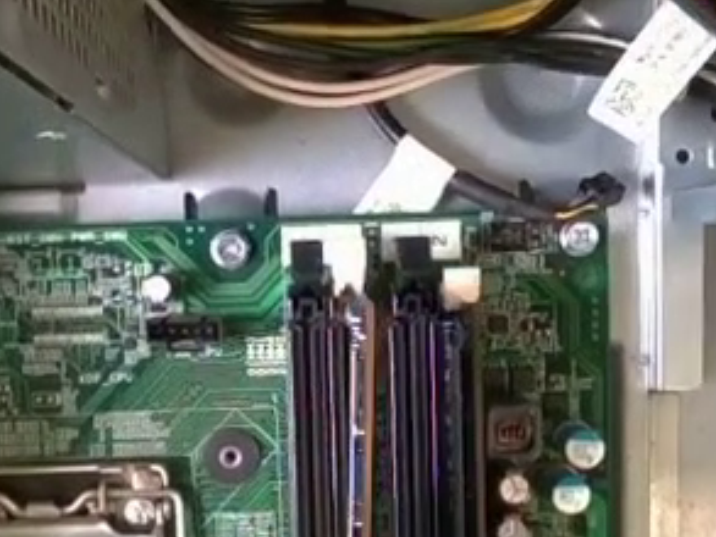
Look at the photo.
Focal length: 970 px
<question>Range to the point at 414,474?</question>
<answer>19.1 centimetres from the camera.</answer>
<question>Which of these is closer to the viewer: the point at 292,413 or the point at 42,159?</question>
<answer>The point at 42,159 is closer to the camera.</answer>
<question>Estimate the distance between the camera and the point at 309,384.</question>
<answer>Estimated at 19.6 centimetres.</answer>
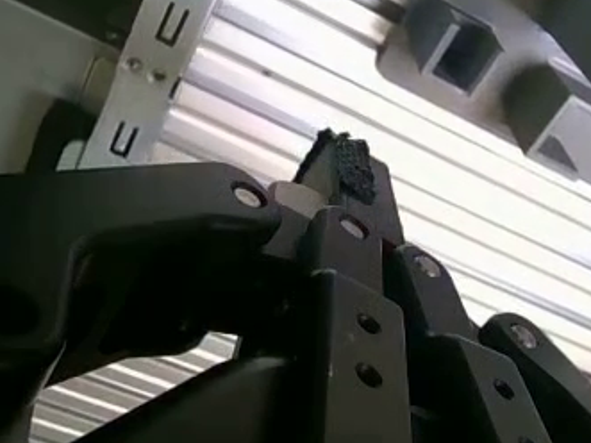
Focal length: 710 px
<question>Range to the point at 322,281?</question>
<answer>9.7 centimetres from the camera.</answer>
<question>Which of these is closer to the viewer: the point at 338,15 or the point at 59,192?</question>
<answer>The point at 59,192 is closer to the camera.</answer>
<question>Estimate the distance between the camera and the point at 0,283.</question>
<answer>Estimated at 7.2 centimetres.</answer>
